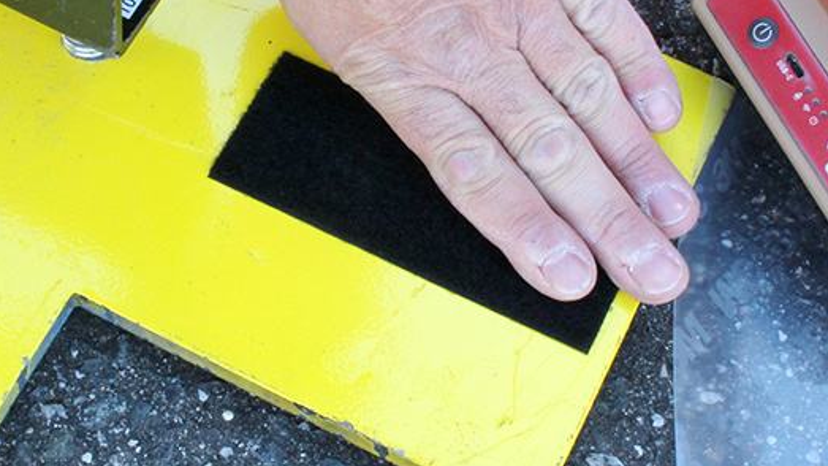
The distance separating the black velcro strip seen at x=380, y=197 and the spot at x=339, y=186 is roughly 1.2 centimeters.
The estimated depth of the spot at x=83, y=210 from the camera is 56.5 centimeters.
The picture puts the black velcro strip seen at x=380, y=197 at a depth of 57.1 centimeters.
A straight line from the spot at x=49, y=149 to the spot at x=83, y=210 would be 2.1 centimeters long.
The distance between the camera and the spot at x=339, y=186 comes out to 57.1 centimeters.
